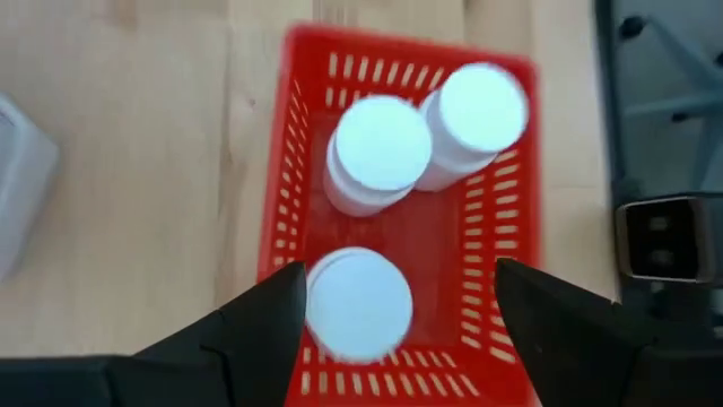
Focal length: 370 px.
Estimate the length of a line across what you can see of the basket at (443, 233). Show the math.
True size: about 11.2 cm
Edge pixels: (264, 214), (537, 222)
Apparent size = sqrt((537 - 264)^2 + (222 - 214)^2) = 273 px
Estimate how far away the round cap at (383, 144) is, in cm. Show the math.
True size: about 3.5 cm
Edge pixels: (383, 95), (383, 190)
Apparent size = 190 - 95 = 95 px
Distance = focal length * true size / apparent size = 370 * 3.5 / 95 = 13.6 cm
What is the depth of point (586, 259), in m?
0.22
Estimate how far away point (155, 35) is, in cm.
19.9
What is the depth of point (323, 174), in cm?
19.9
